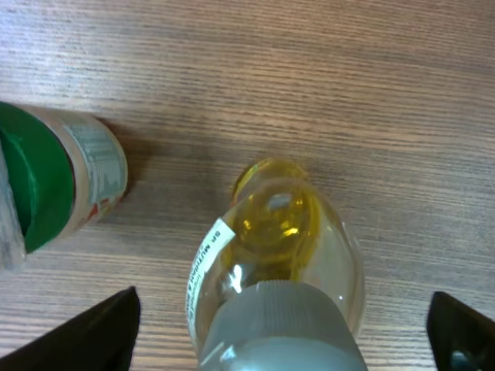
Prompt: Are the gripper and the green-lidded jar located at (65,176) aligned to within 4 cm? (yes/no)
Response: No

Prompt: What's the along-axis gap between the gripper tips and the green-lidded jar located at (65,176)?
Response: Approx. 2.0 in.

